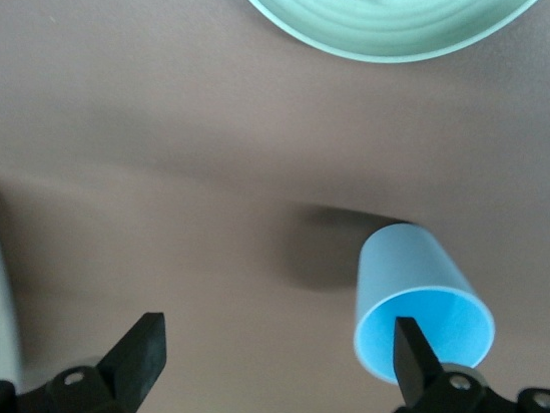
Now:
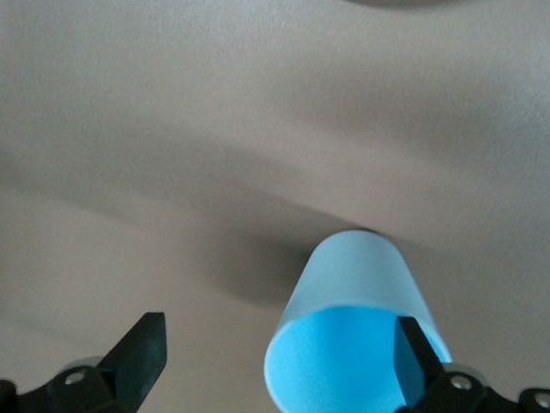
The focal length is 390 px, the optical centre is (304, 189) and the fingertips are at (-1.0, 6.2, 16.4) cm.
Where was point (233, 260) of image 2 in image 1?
[297, 257]
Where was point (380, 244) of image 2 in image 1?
[415, 233]
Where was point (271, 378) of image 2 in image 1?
[368, 357]
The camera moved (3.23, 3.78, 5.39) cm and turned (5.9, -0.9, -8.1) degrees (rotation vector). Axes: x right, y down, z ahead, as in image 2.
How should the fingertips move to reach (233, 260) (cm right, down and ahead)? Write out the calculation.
In image 1: (297, 257)
Lens distortion: small
With the camera's turn undone = (297, 257) rotated by (-5.9, 0.9, 8.1) degrees = (290, 298)
Parallax in x = 290 - 233 = 57 px
Pixels from centre = 290 - 304 = -14 px
Depth = (focal length × move right - pixels from centre × move ahead) / parallax = (390 × 3.23 - (-14) × 5.39) / 57 = (1259.7 - (-75.46)) / 57 = 1335.16 / 57 = 23.4 cm
Right of the camera = (x - centre x) × depth / focal length = (233 - 304) × 23.4 / 390 = -4.3 cm
Down from the camera = (y - centre y) × depth / focal length = (260 - 189) × 23.4 / 390 = 4.3 cm
Offset = (right, down, depth) - fingertips = (-4.3, 4.3, 23.4) - (-1.0, 6.2, 16.4) = (-3.3, -1.9, 7.0) cm
If I closed now, would that point be between the fingertips? no
